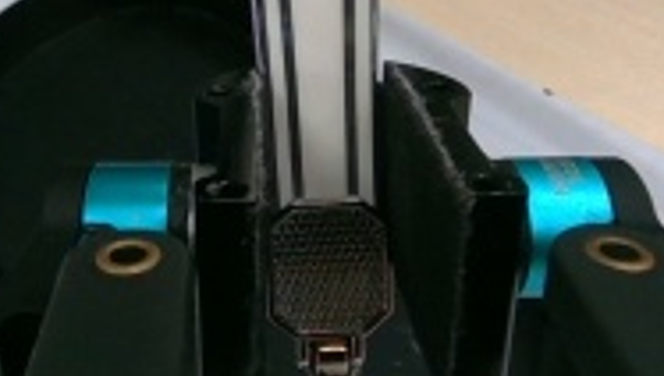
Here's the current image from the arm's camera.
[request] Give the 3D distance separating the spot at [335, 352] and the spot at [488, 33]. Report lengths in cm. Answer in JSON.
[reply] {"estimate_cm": 26.6}
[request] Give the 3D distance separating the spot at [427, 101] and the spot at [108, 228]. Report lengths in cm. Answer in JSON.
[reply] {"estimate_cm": 3.9}
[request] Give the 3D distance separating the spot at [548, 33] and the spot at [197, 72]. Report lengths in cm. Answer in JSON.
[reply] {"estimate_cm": 15.0}
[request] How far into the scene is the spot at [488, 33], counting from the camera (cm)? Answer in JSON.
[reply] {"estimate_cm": 33.6}
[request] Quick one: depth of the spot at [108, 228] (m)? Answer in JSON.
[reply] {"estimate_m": 0.077}
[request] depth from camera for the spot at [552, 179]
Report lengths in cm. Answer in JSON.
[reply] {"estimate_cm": 8.1}
